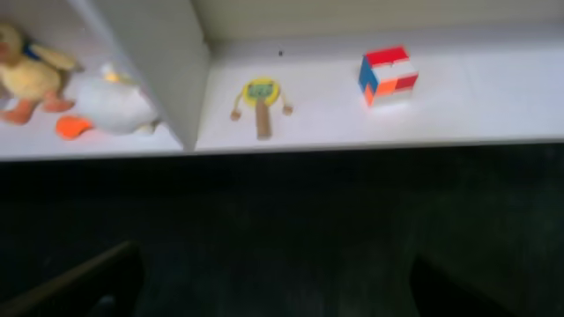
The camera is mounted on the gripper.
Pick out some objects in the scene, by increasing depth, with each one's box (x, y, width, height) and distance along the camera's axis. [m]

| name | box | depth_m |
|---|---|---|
| white plush goose | [56, 63, 103, 76] | 0.339 |
| colorful puzzle cube | [360, 47, 59, 59] | 0.339 |
| yellow rattle drum | [231, 77, 62, 63] | 0.393 |
| yellow plush duck | [0, 23, 78, 102] | 0.399 |

